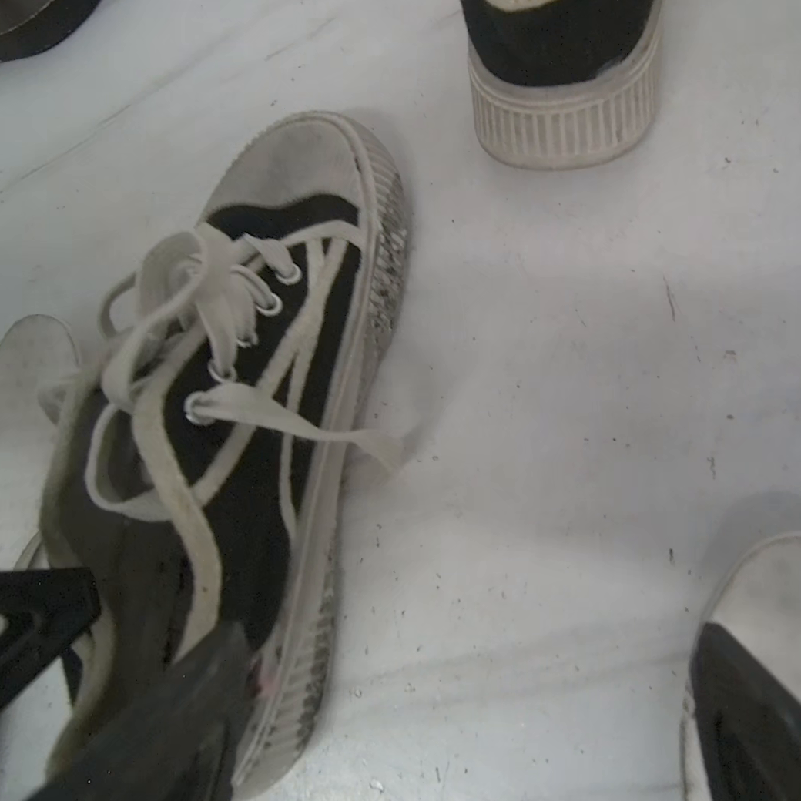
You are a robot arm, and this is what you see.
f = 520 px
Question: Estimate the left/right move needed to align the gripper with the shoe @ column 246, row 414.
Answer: 7.2 cm left or so.

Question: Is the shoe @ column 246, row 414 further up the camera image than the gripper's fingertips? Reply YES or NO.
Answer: YES.

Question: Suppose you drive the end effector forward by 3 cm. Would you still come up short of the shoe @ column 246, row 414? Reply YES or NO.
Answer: YES

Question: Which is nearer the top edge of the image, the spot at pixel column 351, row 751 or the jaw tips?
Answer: The jaw tips are nearer the top of the image than the spot at pixel column 351, row 751.

